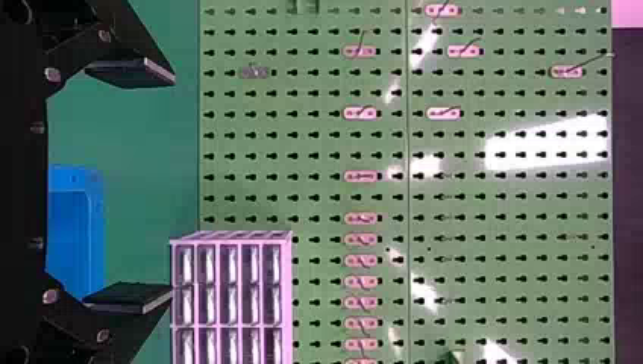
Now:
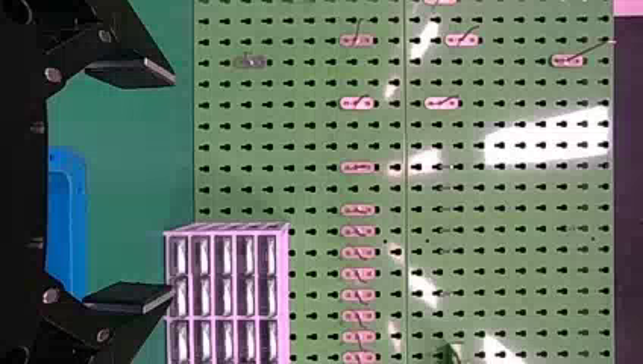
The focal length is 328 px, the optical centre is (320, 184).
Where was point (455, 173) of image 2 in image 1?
[456, 182]
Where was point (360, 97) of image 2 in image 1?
[363, 107]
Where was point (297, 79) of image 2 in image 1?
[301, 89]
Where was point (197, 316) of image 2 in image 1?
[203, 324]
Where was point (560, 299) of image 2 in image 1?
[560, 307]
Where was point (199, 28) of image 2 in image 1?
[204, 38]
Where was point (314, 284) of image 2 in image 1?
[317, 292]
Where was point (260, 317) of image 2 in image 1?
[264, 325]
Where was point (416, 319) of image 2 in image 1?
[418, 326]
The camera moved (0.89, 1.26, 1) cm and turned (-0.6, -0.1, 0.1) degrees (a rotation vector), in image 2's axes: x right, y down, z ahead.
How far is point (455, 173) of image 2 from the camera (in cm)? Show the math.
In image 1: (456, 182)
Lens distortion: small
Without the rotation = (456, 182) rotated by (0.6, 0.1, -0.1) degrees = (457, 178)
Parallax in y = 178 − 173 = 5 px, too small to triangulate
Depth by eye ≈ 76.8 cm
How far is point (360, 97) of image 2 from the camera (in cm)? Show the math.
In image 1: (363, 107)
Lens distortion: small
Without the rotation = (363, 107) rotated by (0.6, 0.1, -0.1) degrees = (364, 103)
Parallax in y = 103 − 97 = 6 px, too small to triangulate
Depth by eye ≈ 76.5 cm
